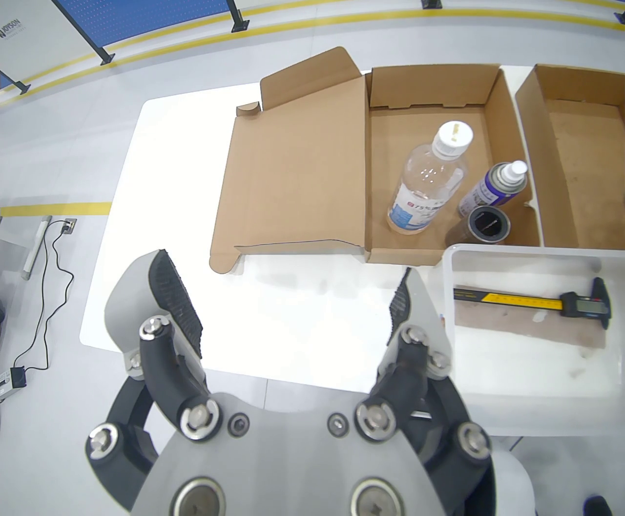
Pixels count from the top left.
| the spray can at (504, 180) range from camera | 26.4 centimetres. |
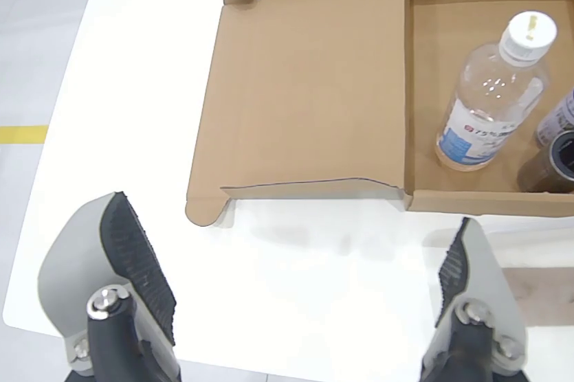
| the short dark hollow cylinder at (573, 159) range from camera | 29.7 centimetres. |
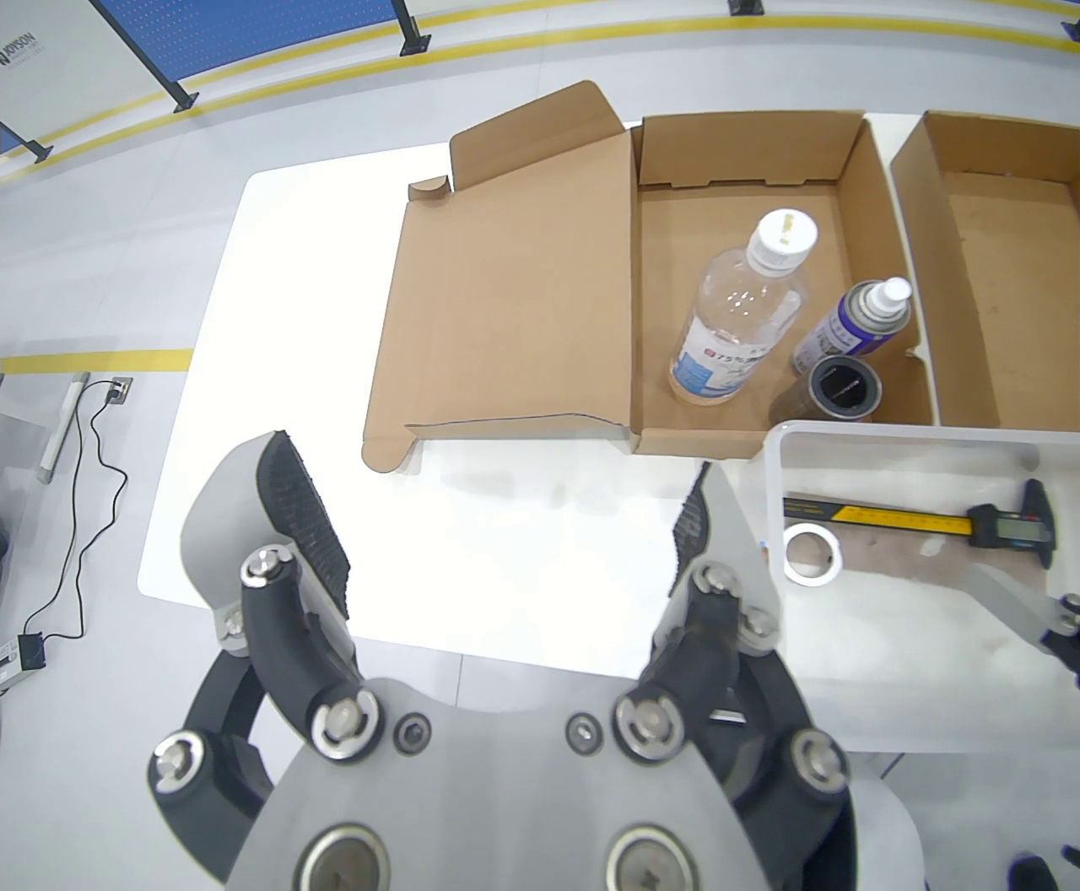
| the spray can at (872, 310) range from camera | 26.5 centimetres. |
